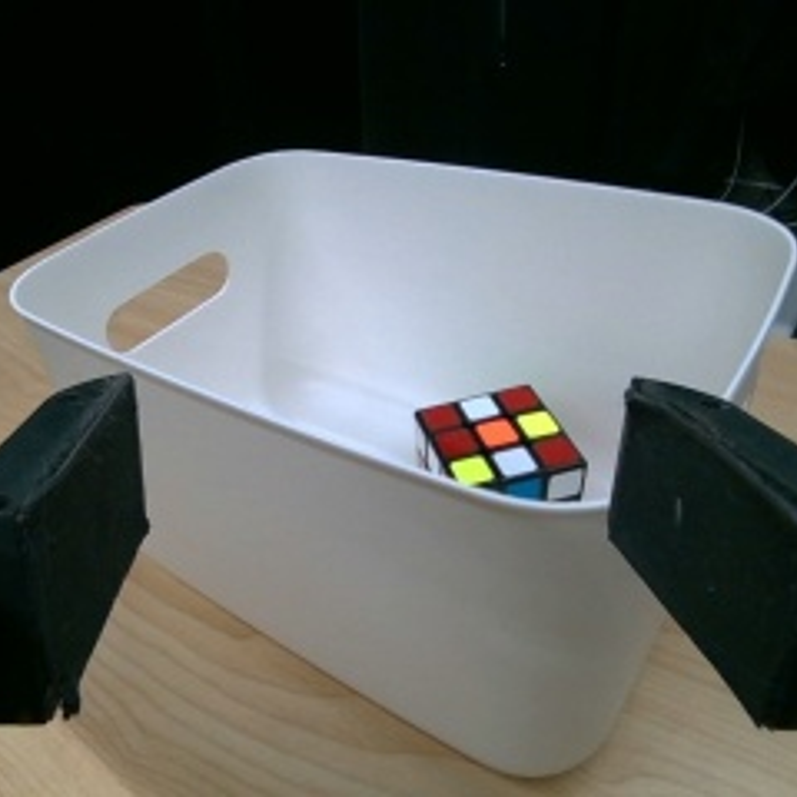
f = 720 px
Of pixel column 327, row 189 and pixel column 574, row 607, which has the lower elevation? pixel column 574, row 607
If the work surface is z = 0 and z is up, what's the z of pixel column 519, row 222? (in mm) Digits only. 127
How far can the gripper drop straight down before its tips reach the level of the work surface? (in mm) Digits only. 194
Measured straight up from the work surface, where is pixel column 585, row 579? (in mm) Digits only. 121
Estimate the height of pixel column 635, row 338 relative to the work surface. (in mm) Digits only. 84
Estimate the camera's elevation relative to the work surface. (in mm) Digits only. 266
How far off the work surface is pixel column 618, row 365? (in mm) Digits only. 69
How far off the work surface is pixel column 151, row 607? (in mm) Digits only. 0
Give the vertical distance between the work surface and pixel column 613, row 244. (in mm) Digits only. 124
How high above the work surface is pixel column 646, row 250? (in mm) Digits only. 125
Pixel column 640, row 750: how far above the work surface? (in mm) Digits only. 0
